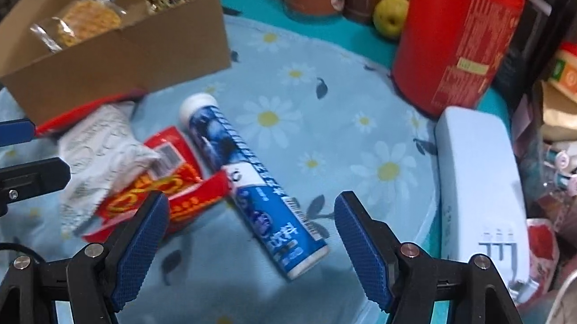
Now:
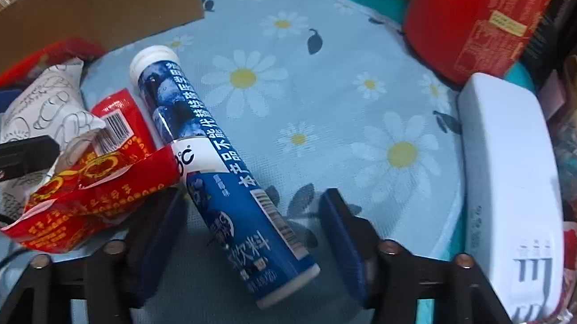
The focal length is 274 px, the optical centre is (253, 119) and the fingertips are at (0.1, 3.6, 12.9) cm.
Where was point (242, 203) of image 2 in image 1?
[277, 206]
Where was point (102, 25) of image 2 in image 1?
[147, 71]
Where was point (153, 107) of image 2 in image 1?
[204, 141]
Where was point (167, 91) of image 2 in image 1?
[215, 130]
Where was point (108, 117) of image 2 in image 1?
[161, 148]
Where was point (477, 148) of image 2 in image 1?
[448, 165]
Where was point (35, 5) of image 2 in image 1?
[90, 51]
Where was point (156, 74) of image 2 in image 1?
[204, 117]
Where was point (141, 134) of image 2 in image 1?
[191, 161]
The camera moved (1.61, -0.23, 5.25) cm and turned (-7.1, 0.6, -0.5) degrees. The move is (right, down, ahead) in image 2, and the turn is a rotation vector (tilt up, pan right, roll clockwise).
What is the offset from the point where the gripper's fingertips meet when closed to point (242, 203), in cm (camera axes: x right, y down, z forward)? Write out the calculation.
Match in image 1: (277, 206)
Lens distortion: small
With the camera's turn undone = (277, 206) rotated by (7.1, -0.6, 0.5) degrees = (273, 170)
Disparity in y = 170 - 203 = -33 px
Pixels from centre = 170 - 119 = 51 px
Depth = (focal length · move down - pixels from centre · move ahead) / disparity = (274 · (-0.23) - 51 · 5.25) / (-33) = (-63.02 - 267.75) / (-33) = -330.77 / (-33) = 10.0 cm
Right of the camera = (x - centre x) · depth / focal length = (242 - 253) · 10.0 / 274 = -0.4 cm
Down from the camera = (y - centre y) · depth / focal length = (203 - 119) · 10.0 / 274 = 3.1 cm
From the fingertips = (right, down, depth) - fingertips = (-0.4, 3.1, 10.0) - (0.1, 3.6, 12.9) = (-0.5, -0.5, -2.9) cm
Between the fingers? maybe
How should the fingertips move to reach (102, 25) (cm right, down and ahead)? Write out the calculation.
Match in image 1: (147, 71)
Lens distortion: too large to triangulate
Estimated depth ≈ 17.9 cm
Right of the camera ≈ -11.6 cm
Down from the camera ≈ -7.3 cm
From the fingertips = (right, down, depth) - fingertips = (-11.6, -7.3, 17.9) - (0.1, 3.6, 12.9) = (-11.7, -10.9, 5.0) cm
Between the fingers? no
